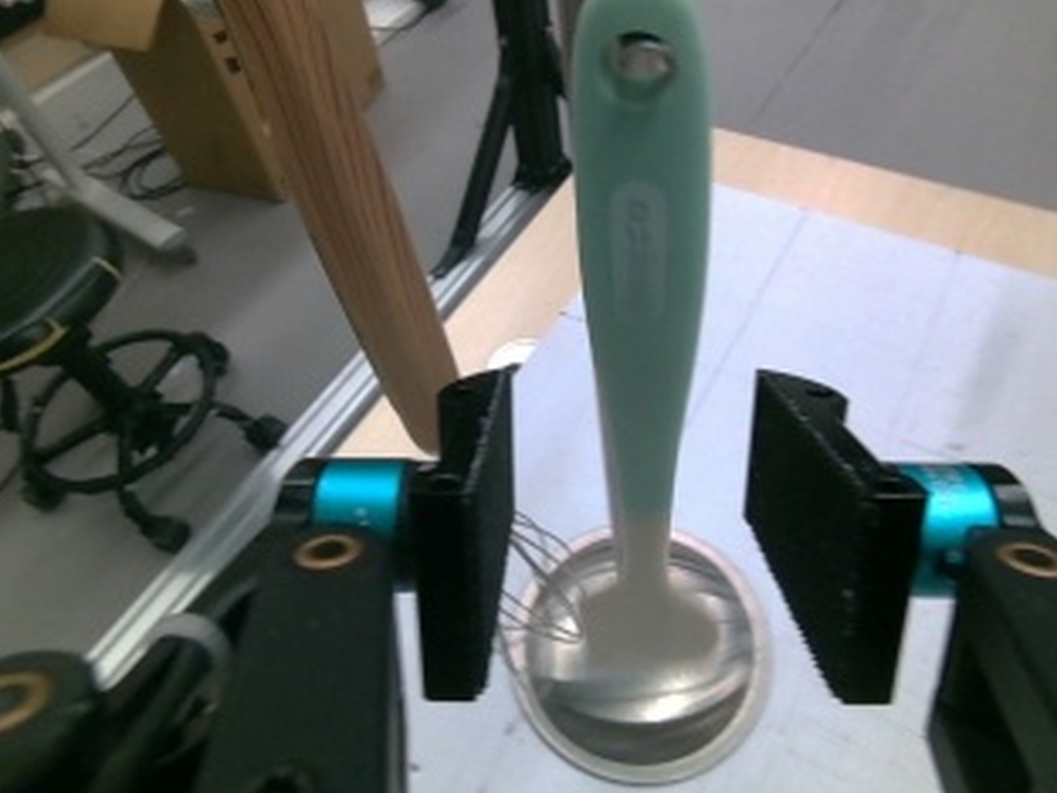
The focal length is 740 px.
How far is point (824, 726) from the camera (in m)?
0.388
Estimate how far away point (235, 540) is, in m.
1.189
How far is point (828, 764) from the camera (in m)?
0.378
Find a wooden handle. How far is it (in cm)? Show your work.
Pixel: (340, 188)
Edges: (308, 227), (390, 196)
Span in the image = √((390 - 308)² + (227 - 196)²) = 88 px
True span ≈ 1.5 cm
Distance = focal length · true span / span in the image = 740 · 1.5 / 88 = 12.6 cm
